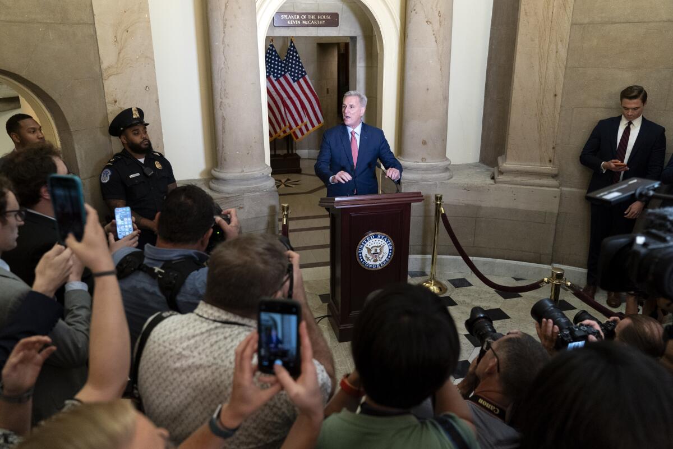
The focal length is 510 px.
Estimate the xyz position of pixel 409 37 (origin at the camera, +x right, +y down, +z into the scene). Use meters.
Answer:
(0.80, -2.05, 5.57)

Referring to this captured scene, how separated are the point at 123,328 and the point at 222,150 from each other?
4.25 m

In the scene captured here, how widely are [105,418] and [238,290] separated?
64 cm

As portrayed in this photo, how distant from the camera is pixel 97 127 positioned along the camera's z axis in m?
4.69

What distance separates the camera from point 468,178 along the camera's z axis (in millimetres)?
5887

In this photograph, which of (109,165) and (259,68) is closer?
(109,165)

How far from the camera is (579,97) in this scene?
5.29 m

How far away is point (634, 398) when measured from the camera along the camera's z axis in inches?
41.4

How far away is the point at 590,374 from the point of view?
110cm

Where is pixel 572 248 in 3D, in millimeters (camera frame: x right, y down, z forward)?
(2605, 263, 5613)

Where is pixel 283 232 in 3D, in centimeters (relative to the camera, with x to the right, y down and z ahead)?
(-46, 7, 445)

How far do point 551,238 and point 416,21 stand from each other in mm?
2810

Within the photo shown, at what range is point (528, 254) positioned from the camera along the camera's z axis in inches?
228

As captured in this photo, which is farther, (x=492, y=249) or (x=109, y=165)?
(x=492, y=249)

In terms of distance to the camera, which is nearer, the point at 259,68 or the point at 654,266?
the point at 654,266

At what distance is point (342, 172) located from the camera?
427 cm

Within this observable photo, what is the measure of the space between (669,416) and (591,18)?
16.6 ft

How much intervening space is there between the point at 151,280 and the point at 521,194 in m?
4.51

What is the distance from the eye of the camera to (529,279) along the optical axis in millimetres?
5762

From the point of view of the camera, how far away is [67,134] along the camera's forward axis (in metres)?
4.55

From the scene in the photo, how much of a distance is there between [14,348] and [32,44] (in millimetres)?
3619

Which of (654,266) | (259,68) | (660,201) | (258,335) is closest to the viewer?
(258,335)

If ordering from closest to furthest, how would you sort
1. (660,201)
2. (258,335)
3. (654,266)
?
(258,335), (654,266), (660,201)
